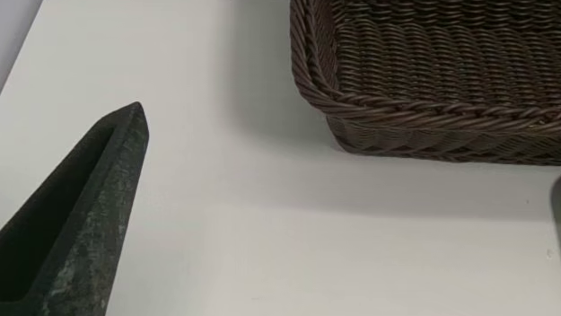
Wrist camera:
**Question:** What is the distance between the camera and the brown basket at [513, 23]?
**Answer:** Its depth is about 48.7 centimeters.

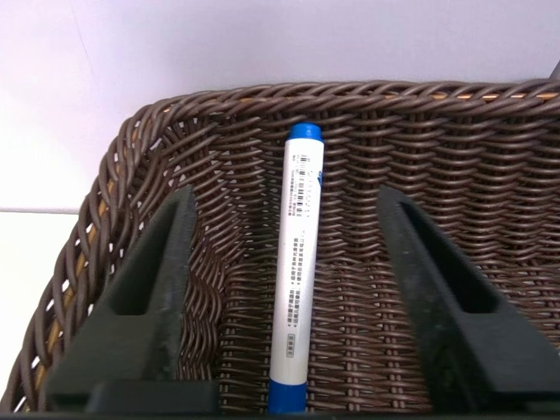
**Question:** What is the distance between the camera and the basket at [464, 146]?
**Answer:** Its depth is about 17.1 centimeters.

